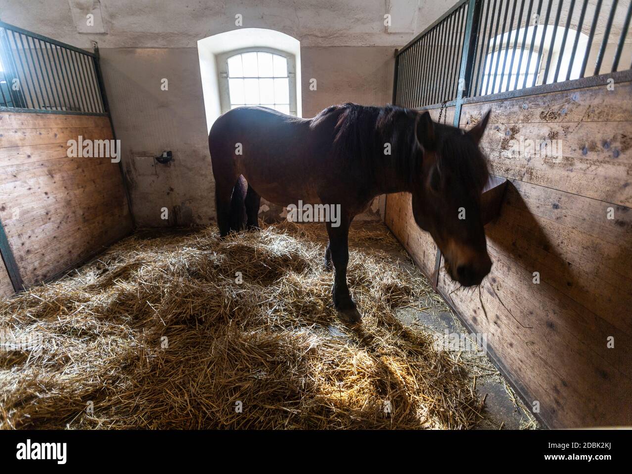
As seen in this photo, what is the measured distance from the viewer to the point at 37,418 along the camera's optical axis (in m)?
1.37

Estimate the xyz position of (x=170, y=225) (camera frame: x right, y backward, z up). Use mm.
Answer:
(-2336, -4358, 178)

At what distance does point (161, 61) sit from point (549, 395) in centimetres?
511

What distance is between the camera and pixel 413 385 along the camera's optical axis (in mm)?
1581

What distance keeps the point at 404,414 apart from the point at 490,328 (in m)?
0.88

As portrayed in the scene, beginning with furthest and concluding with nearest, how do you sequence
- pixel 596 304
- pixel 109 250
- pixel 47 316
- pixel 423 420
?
pixel 109 250, pixel 47 316, pixel 423 420, pixel 596 304

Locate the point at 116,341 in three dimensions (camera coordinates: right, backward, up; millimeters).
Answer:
(-1377, -1865, -722)

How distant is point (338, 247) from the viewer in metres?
2.13

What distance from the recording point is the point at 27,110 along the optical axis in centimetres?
257

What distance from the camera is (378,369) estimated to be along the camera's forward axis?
1666 millimetres

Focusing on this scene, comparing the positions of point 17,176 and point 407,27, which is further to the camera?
point 407,27

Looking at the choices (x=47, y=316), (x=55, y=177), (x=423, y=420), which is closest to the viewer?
(x=423, y=420)

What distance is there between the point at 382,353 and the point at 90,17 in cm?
520

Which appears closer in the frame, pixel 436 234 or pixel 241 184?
pixel 436 234

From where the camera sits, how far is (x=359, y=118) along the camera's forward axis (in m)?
1.88

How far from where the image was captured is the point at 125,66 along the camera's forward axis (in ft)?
12.0

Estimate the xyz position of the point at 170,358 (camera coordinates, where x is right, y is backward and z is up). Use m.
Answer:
(-0.92, -1.71, -0.77)

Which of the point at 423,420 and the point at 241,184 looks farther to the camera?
the point at 241,184

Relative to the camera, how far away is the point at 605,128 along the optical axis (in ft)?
3.57

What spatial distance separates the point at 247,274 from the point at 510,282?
2062 mm

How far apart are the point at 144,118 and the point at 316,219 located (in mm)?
3121

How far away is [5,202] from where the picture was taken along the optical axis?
2361 millimetres

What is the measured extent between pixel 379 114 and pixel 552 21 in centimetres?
379
